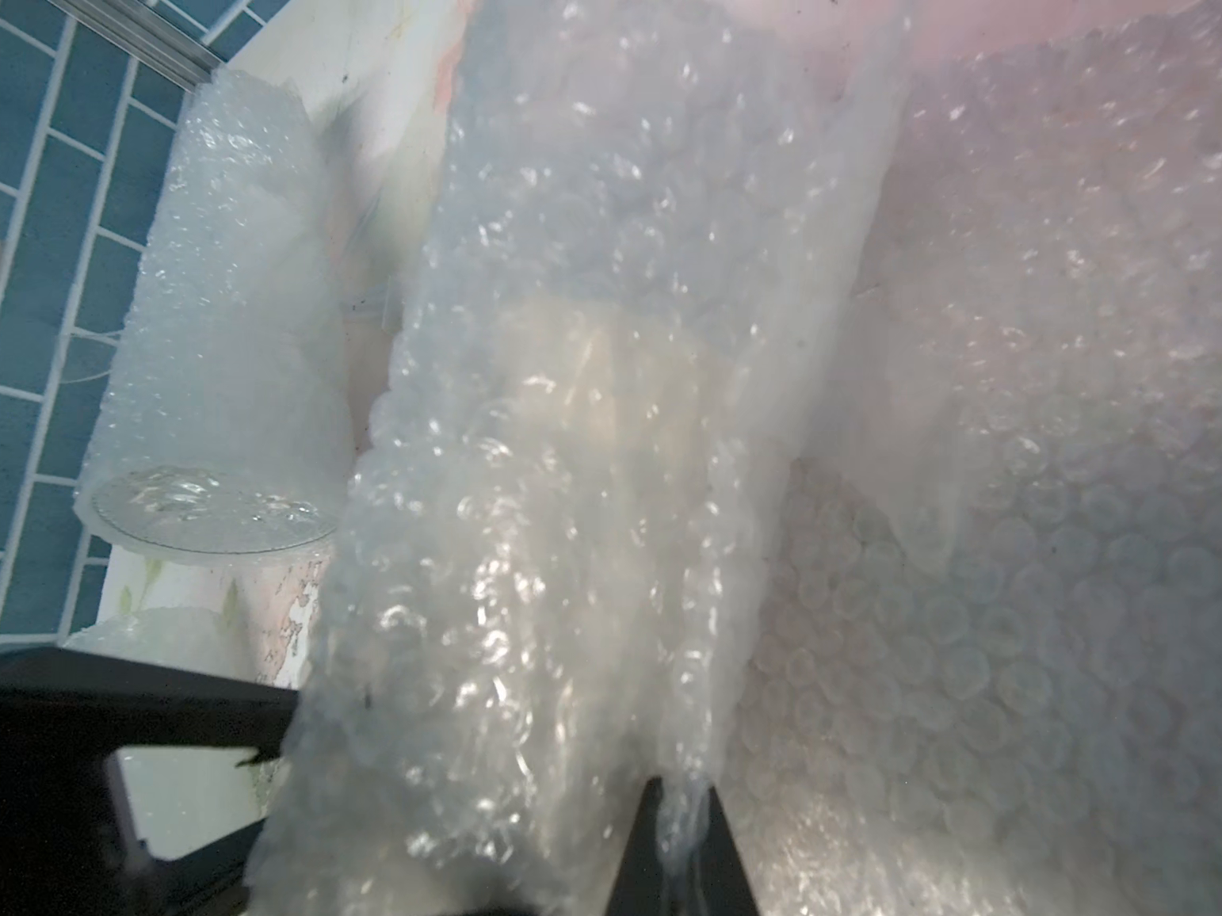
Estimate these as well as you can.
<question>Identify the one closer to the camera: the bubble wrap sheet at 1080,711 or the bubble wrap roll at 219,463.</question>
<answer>The bubble wrap sheet</answer>
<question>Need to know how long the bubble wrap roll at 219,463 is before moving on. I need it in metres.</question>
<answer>~0.234 m</answer>
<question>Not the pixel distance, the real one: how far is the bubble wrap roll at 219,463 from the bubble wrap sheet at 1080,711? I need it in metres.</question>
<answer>~0.283 m</answer>
